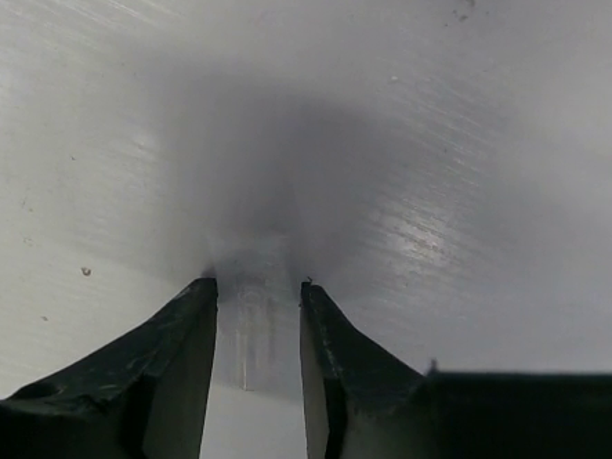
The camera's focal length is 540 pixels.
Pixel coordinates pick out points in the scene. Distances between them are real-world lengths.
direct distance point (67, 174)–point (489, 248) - 0.110 m
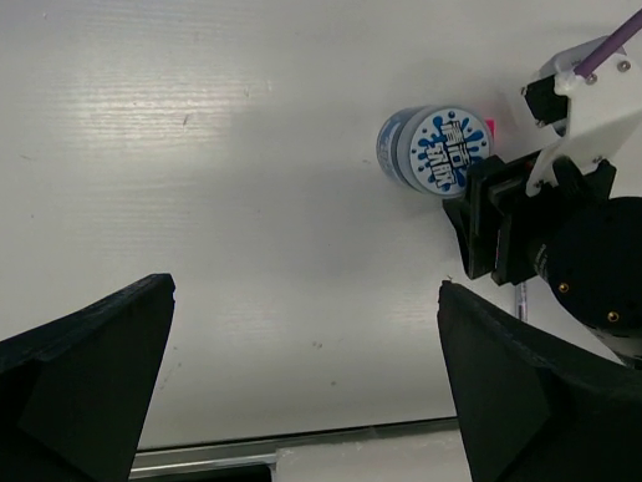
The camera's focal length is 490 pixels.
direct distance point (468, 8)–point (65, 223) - 0.353 m
